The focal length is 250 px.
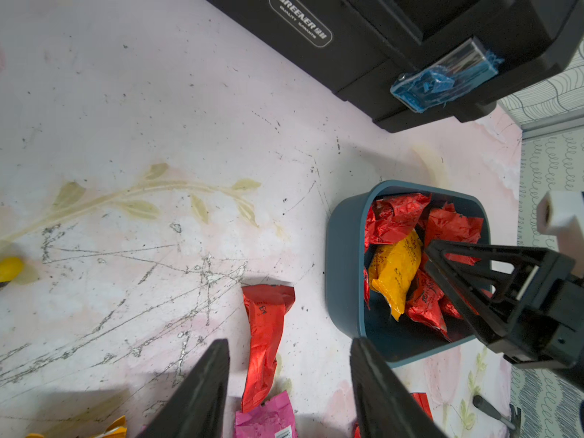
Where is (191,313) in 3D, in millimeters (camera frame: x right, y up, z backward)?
(-83, -74, -205)

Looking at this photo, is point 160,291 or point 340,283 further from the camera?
point 340,283

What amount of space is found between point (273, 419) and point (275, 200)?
186mm

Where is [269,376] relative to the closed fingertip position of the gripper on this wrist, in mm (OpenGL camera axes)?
(-18, -73, -108)

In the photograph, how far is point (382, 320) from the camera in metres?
0.308

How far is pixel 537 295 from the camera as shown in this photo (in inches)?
6.78

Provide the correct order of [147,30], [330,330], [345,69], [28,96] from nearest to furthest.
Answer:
[28,96]
[147,30]
[345,69]
[330,330]

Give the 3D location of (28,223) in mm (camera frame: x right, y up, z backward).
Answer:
(-170, -3, -157)

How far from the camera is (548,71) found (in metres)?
0.194

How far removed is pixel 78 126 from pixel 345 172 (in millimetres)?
249

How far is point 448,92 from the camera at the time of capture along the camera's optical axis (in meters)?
0.220

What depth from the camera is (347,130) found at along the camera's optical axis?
300 millimetres

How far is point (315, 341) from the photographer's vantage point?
10.52 inches

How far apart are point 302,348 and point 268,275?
0.083 m

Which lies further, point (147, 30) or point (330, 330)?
point (330, 330)

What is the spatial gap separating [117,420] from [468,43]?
0.349 m

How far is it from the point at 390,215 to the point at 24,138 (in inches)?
11.87

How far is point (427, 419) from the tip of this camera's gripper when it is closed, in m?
0.049

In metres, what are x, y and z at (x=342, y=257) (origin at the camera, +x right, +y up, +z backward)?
(0.048, -0.034, -0.239)

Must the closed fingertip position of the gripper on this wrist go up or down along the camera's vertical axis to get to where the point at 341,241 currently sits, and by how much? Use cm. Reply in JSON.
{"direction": "up", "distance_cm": 2.7}

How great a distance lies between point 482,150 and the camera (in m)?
0.480

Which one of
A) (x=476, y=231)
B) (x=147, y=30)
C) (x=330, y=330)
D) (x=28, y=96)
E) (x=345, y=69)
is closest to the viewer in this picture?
(x=28, y=96)

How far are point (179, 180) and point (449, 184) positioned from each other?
1.368ft

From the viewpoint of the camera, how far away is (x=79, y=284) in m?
0.169

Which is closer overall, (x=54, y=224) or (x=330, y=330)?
(x=54, y=224)

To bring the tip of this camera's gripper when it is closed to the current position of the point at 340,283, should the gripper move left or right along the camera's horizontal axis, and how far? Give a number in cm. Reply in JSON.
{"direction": "right", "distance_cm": 4.8}

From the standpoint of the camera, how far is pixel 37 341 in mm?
158
